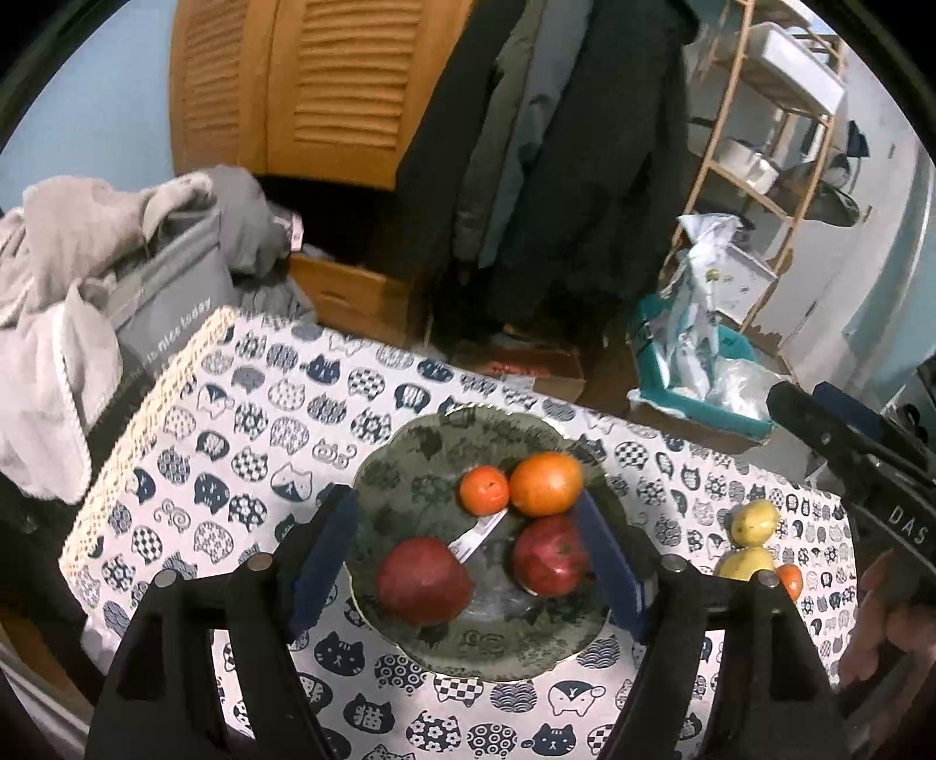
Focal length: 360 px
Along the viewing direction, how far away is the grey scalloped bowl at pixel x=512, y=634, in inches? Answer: 10.3 in, roughly.
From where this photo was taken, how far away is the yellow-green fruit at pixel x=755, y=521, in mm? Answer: The depth is 311 mm.
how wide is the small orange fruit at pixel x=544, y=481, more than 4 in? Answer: Nope
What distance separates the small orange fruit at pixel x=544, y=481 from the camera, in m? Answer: The camera is 0.290 m from the small orange fruit at pixel x=544, y=481.
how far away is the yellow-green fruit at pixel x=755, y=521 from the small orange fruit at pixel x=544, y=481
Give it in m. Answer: Best guess: 0.300 m.
